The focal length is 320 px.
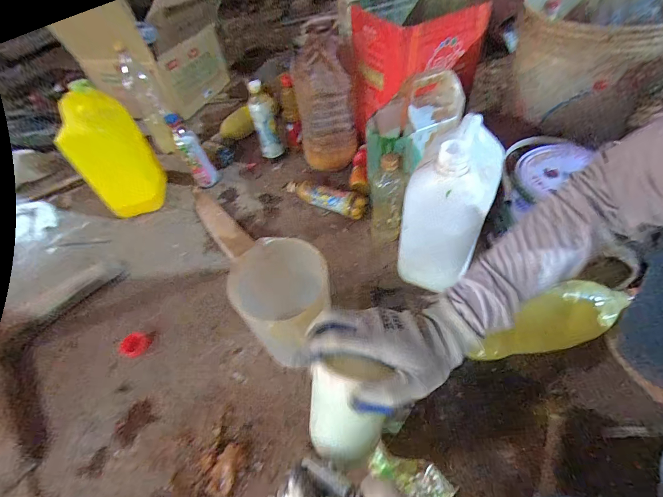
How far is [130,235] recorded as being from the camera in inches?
31.80

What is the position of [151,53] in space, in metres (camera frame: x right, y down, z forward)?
(-0.574, -0.621, 1.015)

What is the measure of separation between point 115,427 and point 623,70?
107.7 centimetres

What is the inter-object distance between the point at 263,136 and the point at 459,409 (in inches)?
31.93

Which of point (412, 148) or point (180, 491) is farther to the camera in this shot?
point (412, 148)

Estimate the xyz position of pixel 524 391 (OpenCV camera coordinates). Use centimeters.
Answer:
(30.4, 22.4, 50.0)

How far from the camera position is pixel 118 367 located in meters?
0.589

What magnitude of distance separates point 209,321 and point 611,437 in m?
0.674

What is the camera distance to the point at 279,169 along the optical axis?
0.953 meters

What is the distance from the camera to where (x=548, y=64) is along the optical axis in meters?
0.633

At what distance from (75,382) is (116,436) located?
0.471 feet

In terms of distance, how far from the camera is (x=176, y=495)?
0.456m

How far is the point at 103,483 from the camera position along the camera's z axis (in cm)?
47.5

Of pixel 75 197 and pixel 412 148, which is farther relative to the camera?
pixel 75 197

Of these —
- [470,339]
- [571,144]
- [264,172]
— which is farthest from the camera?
[264,172]

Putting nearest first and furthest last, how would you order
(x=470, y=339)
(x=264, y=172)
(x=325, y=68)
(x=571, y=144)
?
(x=470, y=339)
(x=571, y=144)
(x=325, y=68)
(x=264, y=172)

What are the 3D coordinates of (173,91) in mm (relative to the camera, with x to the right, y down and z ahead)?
(-587, -585, 1181)

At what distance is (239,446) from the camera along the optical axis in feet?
1.583

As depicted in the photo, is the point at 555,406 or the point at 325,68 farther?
the point at 325,68

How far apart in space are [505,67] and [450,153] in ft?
3.806

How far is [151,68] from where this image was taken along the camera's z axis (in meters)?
1.050

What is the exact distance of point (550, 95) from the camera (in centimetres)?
66.2

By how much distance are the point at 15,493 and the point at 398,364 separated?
0.616 meters
